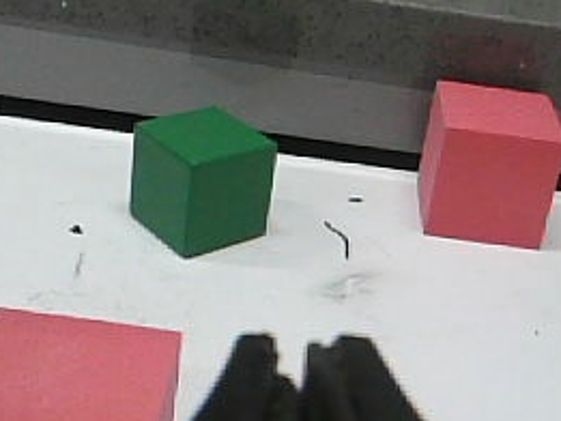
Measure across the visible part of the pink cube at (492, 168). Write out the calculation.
Real size ≈ 8.1 cm
Opposite edges: (483, 241), (503, 88)
Size in the image = √((503 - 483)² + (241 - 88)²) = 154 px
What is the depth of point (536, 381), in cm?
43.3
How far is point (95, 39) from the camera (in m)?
0.567
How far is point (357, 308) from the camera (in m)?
0.461
